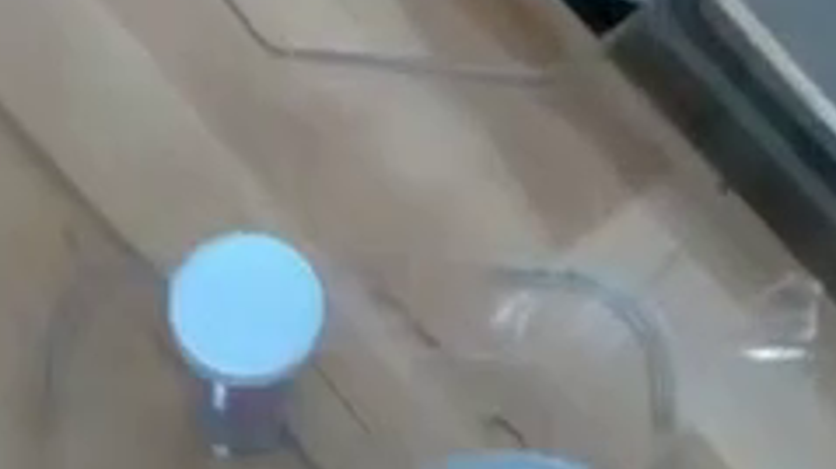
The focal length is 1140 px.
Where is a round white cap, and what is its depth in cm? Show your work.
Position in the image: (246, 281)
Opposite edges: (169, 309), (323, 309)
Apparent span = 323 - 169 = 154 px
Physical span ~ 2.6 cm
Depth = focal length * physical span / apparent span = 1140 * 2.6 / 154 = 19.2 cm
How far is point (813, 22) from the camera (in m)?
0.289
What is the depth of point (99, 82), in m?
0.262
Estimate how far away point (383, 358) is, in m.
0.252
